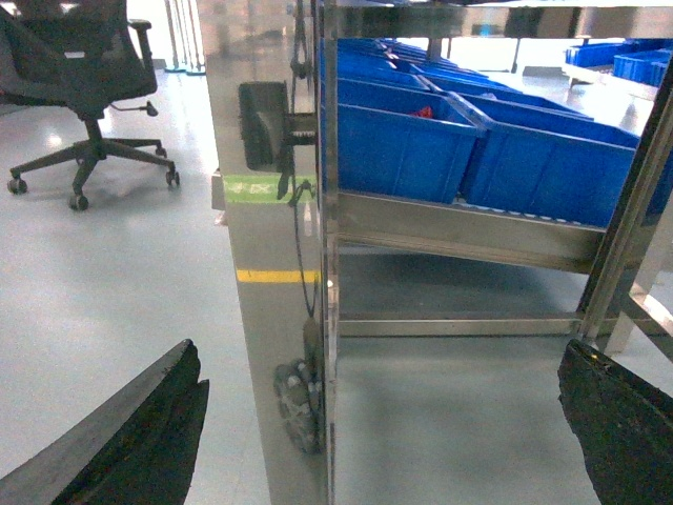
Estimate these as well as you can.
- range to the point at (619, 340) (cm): 87.3
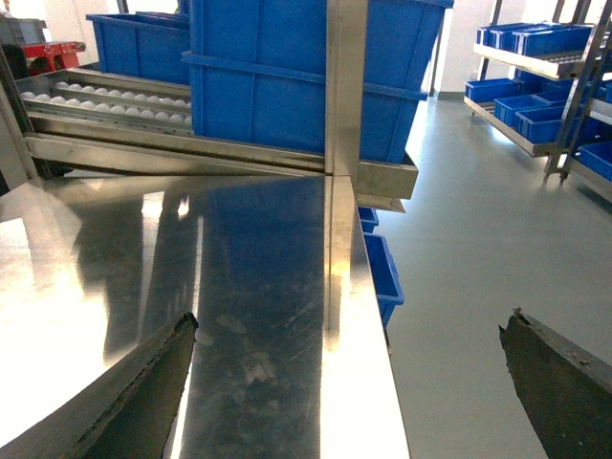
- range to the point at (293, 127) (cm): 80.1
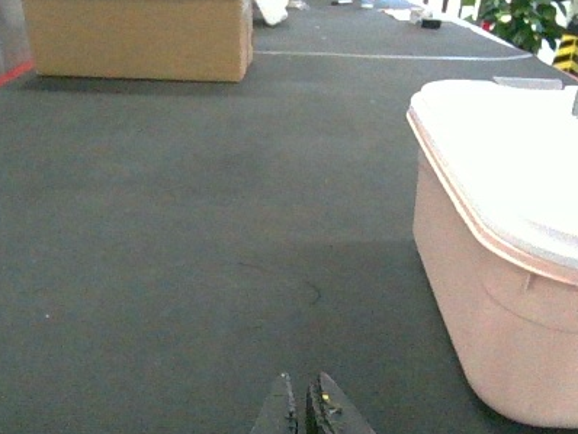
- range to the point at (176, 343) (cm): 46.4
